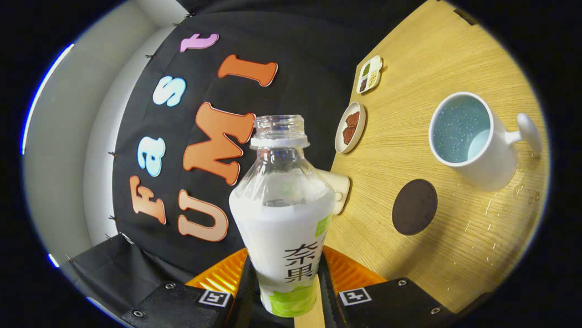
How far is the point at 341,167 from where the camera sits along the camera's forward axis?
1.985 feet

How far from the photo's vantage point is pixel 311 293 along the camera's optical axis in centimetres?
11.9

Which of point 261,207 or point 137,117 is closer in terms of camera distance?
point 261,207

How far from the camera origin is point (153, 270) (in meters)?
0.649

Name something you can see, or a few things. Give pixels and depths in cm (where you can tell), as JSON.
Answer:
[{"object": "bottle", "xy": [284, 207], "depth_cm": 8.2}, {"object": "bench", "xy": [453, 241]}]

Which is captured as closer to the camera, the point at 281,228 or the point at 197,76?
the point at 281,228

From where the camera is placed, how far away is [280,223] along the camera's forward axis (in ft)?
0.261

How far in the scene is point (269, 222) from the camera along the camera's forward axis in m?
0.080

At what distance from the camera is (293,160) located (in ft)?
0.310

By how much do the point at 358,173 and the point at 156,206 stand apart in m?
0.980

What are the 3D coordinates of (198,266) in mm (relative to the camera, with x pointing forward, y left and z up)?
(782, 525, -664)

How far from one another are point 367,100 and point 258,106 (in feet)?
1.468

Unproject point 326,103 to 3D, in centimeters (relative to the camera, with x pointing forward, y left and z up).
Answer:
(75.5, -15.6, 30.7)

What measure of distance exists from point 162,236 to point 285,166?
3.599 feet

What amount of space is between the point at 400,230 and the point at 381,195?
0.348ft

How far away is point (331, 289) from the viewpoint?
2.90 inches

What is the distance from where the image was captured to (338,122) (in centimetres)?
75.7

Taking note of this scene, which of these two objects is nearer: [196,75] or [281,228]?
[281,228]
